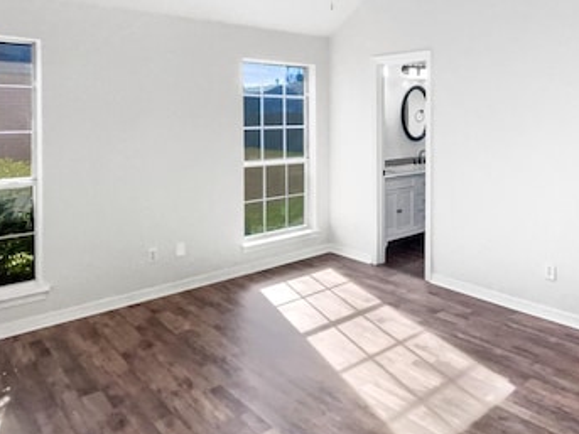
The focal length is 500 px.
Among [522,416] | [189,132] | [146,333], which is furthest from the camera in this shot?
[189,132]

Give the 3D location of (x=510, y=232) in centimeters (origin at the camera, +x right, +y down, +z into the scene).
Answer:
(186, 13, 401)

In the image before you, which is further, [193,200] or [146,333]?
[193,200]

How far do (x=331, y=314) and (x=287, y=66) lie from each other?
9.43 feet

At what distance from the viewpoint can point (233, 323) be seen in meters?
4.04

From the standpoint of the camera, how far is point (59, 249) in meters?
4.22

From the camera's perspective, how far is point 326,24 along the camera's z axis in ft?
17.6

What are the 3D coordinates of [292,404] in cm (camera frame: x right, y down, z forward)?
(4, 105, 285)

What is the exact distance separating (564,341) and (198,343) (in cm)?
261

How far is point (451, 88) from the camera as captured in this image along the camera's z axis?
4331mm

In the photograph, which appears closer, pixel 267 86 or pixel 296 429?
pixel 296 429

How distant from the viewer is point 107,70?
4285 millimetres

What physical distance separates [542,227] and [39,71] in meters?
4.01

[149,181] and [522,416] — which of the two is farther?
[149,181]

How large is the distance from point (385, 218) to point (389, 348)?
2.43m

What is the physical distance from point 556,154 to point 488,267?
1.14m

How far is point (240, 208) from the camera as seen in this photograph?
5.21 meters

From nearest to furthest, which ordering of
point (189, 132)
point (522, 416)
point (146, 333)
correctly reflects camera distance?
point (522, 416), point (146, 333), point (189, 132)

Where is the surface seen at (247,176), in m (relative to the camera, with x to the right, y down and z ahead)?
(-0.41, -0.43, 5.41)

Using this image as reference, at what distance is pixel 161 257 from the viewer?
4.76 metres

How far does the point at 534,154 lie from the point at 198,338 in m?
2.93

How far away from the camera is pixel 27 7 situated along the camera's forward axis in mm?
3912

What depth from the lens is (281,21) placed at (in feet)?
16.7
